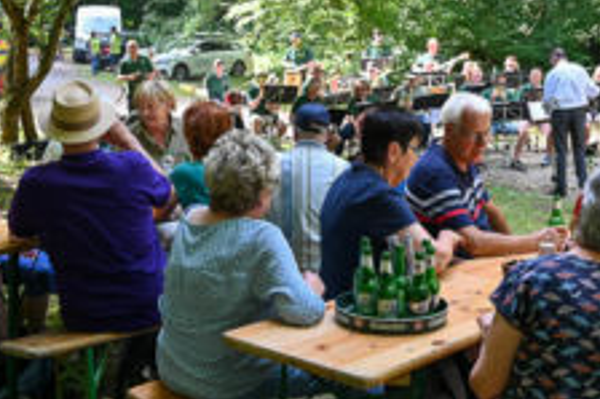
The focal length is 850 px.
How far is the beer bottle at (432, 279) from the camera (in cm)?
279.7
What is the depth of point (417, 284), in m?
2.748
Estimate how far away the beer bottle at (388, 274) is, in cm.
272.9
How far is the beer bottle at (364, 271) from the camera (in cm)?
274.4
